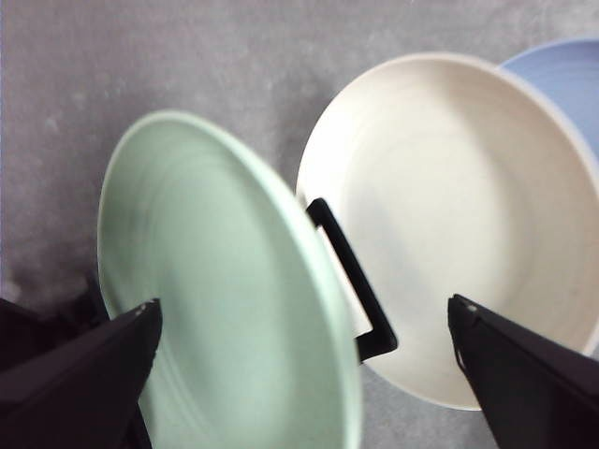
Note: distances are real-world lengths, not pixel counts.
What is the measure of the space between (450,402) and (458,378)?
1.5cm

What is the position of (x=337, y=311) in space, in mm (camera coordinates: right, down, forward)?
(10, 28, 139)

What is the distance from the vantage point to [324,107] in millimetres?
420

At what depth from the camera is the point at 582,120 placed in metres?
0.320

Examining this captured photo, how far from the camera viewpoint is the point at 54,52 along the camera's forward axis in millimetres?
363

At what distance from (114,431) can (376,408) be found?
0.825 feet

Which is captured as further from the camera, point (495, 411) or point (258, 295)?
point (258, 295)

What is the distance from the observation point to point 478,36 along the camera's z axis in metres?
0.523

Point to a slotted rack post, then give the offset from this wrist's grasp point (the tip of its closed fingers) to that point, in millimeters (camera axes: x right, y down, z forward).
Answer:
(357, 281), offset (31, 6, 147)

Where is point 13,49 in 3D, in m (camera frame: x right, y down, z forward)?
(-0.245, -0.148, 0.355)

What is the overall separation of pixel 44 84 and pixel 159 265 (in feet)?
0.745

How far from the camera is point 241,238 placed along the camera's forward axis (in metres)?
0.179

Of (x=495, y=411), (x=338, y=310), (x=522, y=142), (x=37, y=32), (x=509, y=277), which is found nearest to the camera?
(x=495, y=411)

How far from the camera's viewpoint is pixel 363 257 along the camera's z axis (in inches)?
12.06

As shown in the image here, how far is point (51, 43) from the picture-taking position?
366 millimetres

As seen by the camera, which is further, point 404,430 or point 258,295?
point 404,430

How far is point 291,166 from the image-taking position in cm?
38.2

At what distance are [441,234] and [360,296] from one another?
63 millimetres

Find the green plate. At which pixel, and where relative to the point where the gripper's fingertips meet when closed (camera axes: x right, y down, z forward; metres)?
(225,300), offset (-0.039, 0.005, 0.073)
